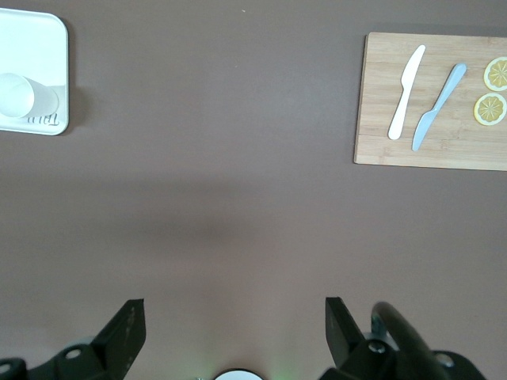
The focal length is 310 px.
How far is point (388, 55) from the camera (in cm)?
55.9
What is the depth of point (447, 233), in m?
0.62
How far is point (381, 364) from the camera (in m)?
0.10
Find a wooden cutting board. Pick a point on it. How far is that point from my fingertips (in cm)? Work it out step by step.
Where the fingertips would meet: pixel (235, 302), depth ≈ 16.4 cm
Wooden cutting board: pixel (456, 142), depth ≈ 58.2 cm
Ahead = object depth − fingertip depth = 58.2 − 16.4 = 41.8 cm
Right of the fingertips ≈ 39.6 cm
Down from the fingertips ≈ -15.2 cm
Total distance = √(ahead² + right² + down²) = √(41.8² + 39.6² + (-15.2)²) = 59.6 cm
